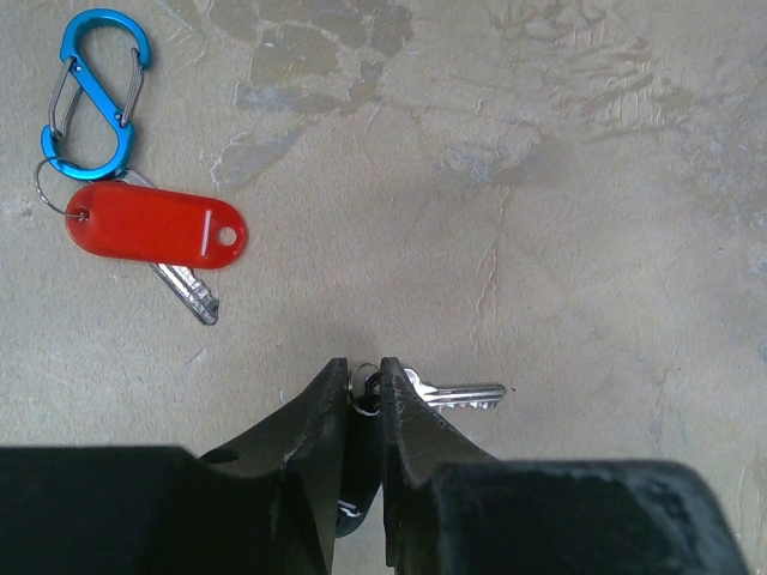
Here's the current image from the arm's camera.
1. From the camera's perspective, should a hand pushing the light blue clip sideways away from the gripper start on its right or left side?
right
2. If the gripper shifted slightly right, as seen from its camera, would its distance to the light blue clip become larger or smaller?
larger
